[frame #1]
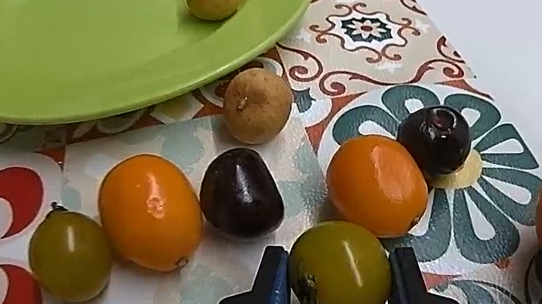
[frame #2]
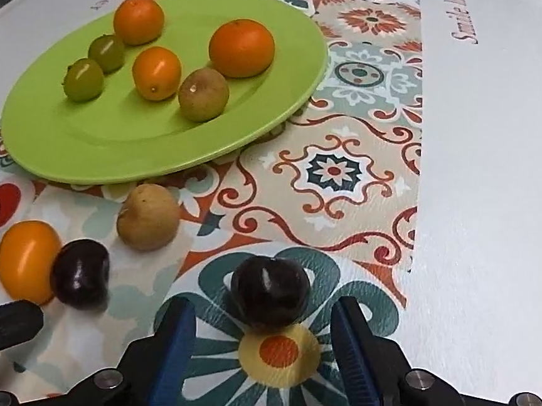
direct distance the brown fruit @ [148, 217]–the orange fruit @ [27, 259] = 0.05 metres
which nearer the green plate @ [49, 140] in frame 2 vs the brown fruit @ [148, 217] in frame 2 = the brown fruit
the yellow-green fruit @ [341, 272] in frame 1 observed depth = 0.11 metres
